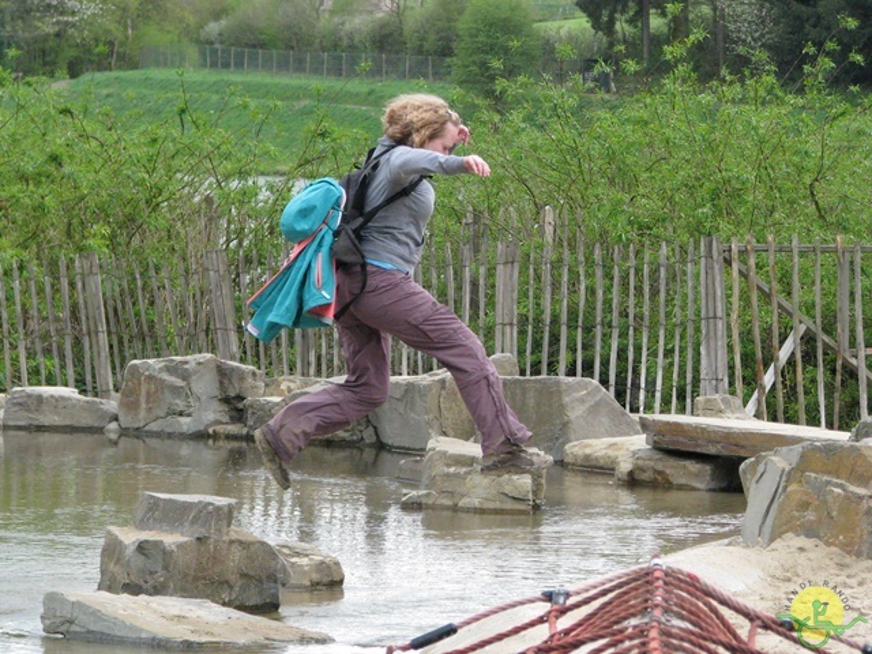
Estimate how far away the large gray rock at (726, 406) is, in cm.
1758.4
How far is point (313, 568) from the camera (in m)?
10.699
